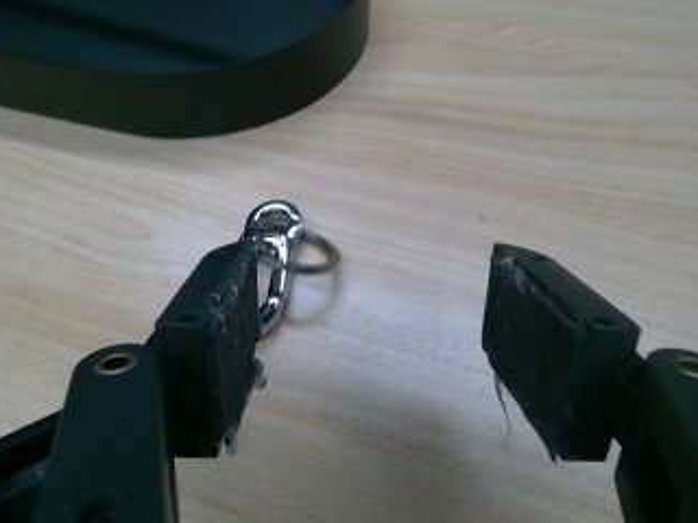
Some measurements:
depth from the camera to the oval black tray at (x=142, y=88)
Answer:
Its depth is about 163 mm.
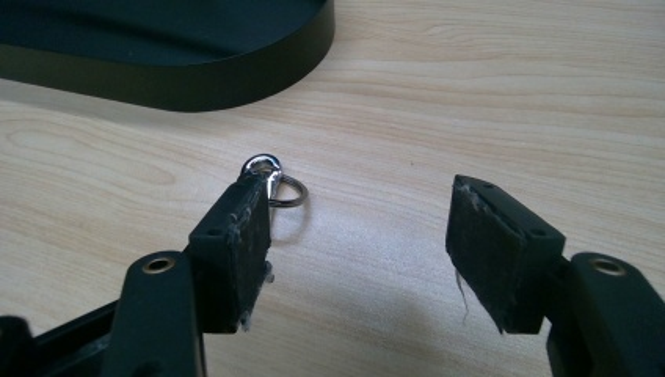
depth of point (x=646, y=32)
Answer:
Its depth is about 210 mm.
